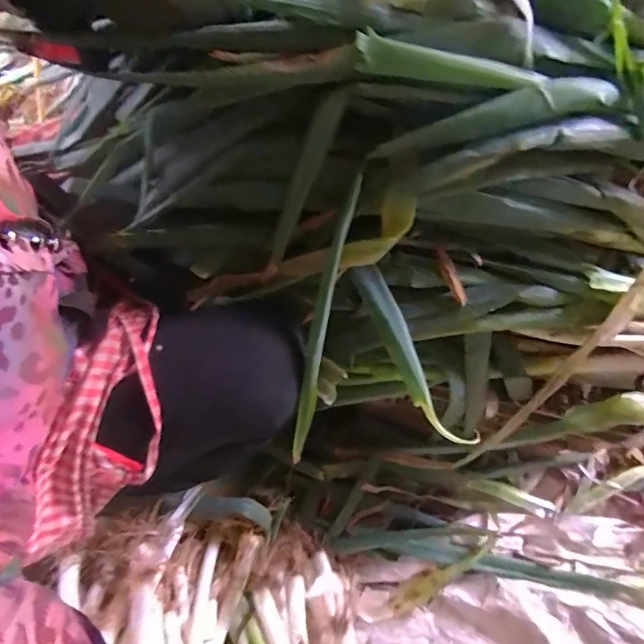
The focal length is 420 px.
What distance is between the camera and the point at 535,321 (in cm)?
49.9

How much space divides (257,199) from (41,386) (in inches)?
10.16

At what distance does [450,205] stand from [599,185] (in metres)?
0.159

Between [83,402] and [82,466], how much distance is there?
65mm

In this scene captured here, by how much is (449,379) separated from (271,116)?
38.2 cm

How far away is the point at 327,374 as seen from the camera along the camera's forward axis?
1.710 feet

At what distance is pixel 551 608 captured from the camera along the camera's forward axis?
2.192 feet

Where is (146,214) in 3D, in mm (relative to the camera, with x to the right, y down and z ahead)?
(-183, -112, 436)

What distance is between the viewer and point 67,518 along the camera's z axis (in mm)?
422

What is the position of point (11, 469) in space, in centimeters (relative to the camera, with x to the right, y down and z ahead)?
(-17.0, 8.1, 22.9)

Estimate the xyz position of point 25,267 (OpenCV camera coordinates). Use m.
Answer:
(-0.191, -0.035, 0.270)

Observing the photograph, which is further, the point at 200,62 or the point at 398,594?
the point at 398,594

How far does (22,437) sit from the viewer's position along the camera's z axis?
0.798 feet

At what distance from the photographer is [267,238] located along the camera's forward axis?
44.7cm

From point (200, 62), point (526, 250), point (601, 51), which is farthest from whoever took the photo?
point (526, 250)

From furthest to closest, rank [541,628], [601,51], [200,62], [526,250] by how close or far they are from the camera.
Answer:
[541,628] → [526,250] → [601,51] → [200,62]

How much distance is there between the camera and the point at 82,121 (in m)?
0.479

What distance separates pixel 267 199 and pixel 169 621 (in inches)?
22.10

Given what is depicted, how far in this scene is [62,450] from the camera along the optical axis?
1.290 feet

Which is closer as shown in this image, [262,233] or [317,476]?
[262,233]

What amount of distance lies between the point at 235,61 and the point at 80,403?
1.085 ft

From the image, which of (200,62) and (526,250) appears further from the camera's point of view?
(526,250)

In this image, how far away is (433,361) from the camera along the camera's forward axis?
55.1 cm
